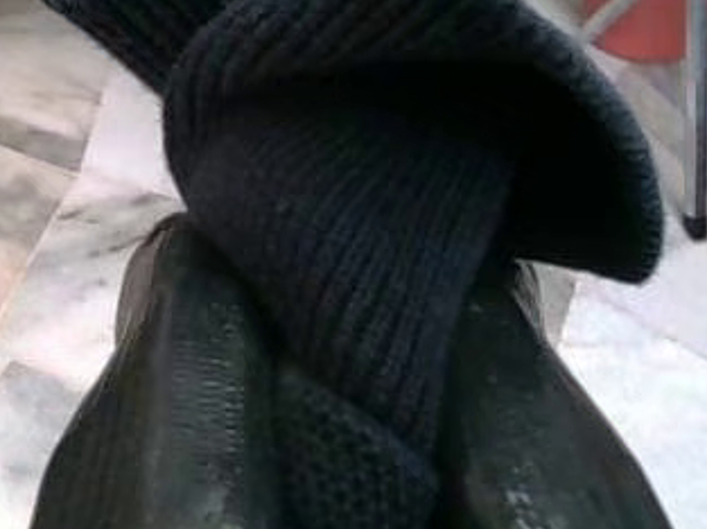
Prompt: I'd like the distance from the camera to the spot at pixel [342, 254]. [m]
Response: 0.063 m

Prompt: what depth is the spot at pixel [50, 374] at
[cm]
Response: 91.6 cm

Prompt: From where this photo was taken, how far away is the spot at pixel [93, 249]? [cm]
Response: 102.9 cm

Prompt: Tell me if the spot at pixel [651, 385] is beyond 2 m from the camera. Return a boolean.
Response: False

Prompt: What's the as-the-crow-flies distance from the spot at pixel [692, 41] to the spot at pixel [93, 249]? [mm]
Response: 738 mm

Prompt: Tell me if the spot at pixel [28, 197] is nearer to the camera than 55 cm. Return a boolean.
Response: False

